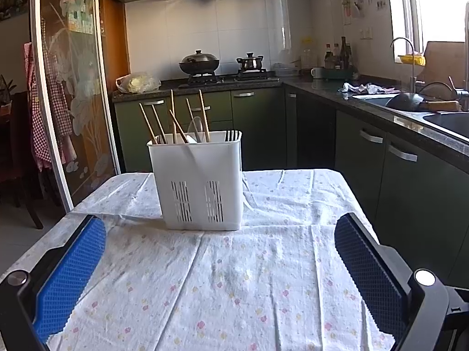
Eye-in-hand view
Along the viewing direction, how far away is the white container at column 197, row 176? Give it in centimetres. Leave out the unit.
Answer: 44
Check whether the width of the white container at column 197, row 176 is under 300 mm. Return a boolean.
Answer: True
